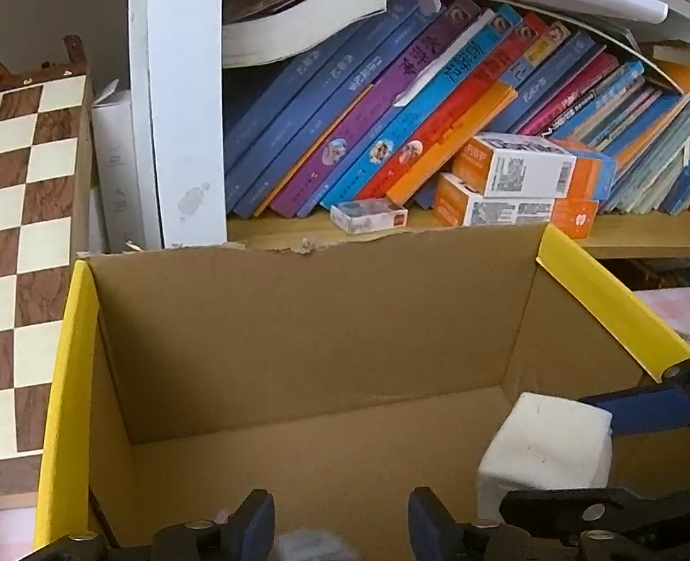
Q: Quick one: depth of the open cardboard box at (x=314, y=338)?
A: The camera is 26.4 centimetres from the open cardboard box at (x=314, y=338).
Q: How far back from the lens is the spot at pixel (x=275, y=442)?
A: Depth: 27.7 centimetres.
Q: What's the distance to the spot at pixel (x=285, y=362) from the camera position?
A: Its depth is about 26.5 centimetres.
Q: From where this photo was taken, how far away is the spot at pixel (x=451, y=539)?
A: Roughly 9.5 centimetres.
Q: Estimate how far from the lens the spot at pixel (x=474, y=338) is.
A: Its depth is about 29.8 centimetres.
Q: What's the distance from my viewpoint to the spot at pixel (x=406, y=172)?
A: Depth: 44.1 centimetres.
Q: Which is nearer in depth, the spot at pixel (x=250, y=145) or the spot at pixel (x=140, y=350)?
A: The spot at pixel (x=140, y=350) is closer to the camera.
